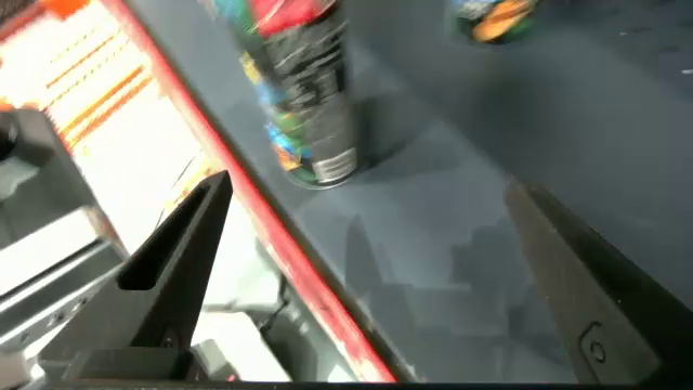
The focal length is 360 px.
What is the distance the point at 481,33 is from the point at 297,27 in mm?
214

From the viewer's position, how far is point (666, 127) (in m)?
0.27

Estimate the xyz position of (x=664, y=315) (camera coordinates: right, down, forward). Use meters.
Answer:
(0.063, 0.024, 0.069)

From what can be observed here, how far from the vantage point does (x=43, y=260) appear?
396mm

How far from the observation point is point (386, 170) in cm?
27.9

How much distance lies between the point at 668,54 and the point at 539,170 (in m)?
0.15

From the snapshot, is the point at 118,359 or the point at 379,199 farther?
the point at 379,199

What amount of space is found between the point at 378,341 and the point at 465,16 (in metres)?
0.26

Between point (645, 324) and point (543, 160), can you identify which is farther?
point (543, 160)

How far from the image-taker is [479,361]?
220mm

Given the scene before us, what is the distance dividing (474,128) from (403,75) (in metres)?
0.08

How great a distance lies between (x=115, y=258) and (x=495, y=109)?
1.414ft

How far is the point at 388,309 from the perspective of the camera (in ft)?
0.78

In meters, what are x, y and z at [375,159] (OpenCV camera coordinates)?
(0.024, -0.028, 0.284)

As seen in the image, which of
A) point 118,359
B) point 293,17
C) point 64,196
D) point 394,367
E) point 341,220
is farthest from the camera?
point 64,196

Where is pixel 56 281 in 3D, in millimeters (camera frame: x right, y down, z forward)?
(-325, 98, 395)

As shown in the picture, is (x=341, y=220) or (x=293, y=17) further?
(x=341, y=220)

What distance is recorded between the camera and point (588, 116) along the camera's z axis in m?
0.28

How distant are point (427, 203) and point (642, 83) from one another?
0.676 feet

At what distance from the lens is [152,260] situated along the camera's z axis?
0.08m

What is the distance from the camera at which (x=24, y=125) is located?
0.46 m

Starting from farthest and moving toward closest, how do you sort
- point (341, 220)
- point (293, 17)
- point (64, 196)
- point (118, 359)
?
point (64, 196), point (341, 220), point (293, 17), point (118, 359)

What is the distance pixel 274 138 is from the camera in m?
0.23
